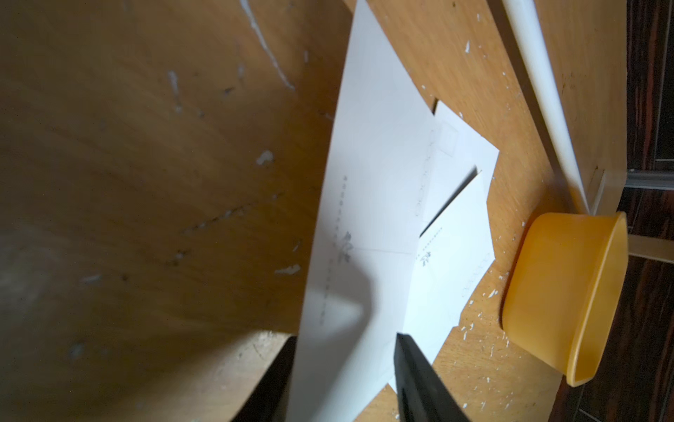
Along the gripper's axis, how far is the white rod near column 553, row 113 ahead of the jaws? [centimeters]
Something like 14.8 cm.
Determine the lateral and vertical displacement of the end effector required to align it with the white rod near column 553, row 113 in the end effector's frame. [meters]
Shift 0.173 m to the right and 0.069 m up.
